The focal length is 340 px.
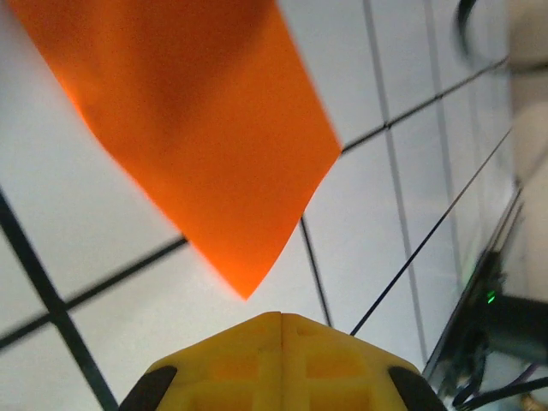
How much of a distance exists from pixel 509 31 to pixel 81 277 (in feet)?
2.00

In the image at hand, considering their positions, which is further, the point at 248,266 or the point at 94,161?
the point at 248,266

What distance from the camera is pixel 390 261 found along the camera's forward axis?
227mm

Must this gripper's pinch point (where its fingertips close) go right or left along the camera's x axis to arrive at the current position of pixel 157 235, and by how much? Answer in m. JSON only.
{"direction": "left", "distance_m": 0.038}

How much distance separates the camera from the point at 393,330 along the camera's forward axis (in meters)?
0.23

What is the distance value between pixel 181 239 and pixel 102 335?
37 millimetres

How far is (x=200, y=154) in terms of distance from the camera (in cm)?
11.9

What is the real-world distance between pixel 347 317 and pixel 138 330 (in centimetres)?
12.2

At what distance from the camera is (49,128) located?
0.285 ft

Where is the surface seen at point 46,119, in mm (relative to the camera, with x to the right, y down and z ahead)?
(-58, -23, 86)

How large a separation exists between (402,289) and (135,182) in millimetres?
205

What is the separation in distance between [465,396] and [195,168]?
1.193 ft

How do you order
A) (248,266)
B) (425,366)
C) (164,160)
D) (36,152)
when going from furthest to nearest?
(425,366), (248,266), (164,160), (36,152)

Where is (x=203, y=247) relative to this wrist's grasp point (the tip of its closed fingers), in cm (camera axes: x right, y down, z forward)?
(-2.6, -2.0, 2.8)

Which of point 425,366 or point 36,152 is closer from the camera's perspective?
point 36,152

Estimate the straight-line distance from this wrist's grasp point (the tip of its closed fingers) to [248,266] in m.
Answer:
0.05

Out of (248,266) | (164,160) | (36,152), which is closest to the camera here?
(36,152)

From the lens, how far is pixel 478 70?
369mm

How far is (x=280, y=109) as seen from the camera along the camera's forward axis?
148mm

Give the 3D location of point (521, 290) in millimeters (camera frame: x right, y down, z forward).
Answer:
(446, 149, 602)

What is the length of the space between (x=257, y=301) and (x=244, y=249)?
0.93 inches

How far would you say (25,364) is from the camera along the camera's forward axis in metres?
0.08

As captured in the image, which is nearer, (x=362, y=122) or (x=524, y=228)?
(x=362, y=122)

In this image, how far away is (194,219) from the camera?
118 millimetres

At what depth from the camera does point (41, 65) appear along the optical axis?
85 mm

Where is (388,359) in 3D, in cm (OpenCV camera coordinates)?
(2.3, 3.0, 6.7)

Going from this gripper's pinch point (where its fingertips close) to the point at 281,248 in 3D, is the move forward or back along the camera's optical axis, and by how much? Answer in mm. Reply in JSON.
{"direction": "forward", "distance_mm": 57}
